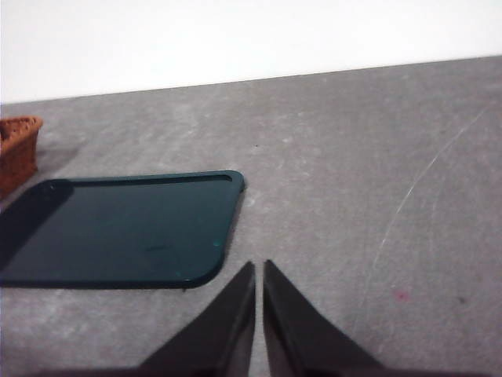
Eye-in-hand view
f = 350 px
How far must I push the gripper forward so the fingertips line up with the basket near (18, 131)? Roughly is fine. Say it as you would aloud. Thirty-three centimetres
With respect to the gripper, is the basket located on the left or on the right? Left
